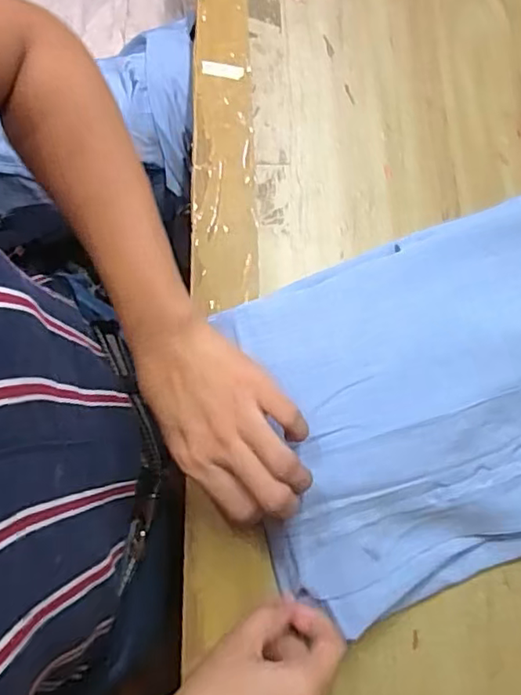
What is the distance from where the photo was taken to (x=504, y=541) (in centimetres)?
39.1

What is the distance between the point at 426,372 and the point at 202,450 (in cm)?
14.4

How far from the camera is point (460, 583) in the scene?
39.7 centimetres

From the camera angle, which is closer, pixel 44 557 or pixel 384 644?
pixel 44 557

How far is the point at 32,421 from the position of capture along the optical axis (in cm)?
24.7

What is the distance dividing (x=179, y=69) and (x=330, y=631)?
0.461 m

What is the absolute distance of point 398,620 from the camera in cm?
39.5

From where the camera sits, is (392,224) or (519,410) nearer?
(519,410)

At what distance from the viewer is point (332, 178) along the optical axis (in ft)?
1.423

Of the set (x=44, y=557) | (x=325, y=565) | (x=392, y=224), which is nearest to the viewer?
(x=44, y=557)

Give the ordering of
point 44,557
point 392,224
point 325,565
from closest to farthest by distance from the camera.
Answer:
point 44,557, point 325,565, point 392,224

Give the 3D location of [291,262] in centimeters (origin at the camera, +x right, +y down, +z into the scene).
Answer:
(2.2, -6.8, 42.3)

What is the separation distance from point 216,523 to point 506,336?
21.5 cm

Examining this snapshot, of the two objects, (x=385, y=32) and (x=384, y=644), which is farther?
(x=385, y=32)

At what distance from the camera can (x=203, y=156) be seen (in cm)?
43.1

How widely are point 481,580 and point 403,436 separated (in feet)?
0.357

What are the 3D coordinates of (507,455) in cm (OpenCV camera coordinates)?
(14.8, 5.7, 37.6)

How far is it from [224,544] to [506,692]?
0.180 meters

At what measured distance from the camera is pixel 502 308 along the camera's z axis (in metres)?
0.382

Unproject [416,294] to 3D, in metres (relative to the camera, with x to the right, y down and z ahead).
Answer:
(0.101, -0.041, 0.382)

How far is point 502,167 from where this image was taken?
1.427 ft

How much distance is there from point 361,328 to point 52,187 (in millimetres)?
205

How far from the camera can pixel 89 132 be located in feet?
0.966
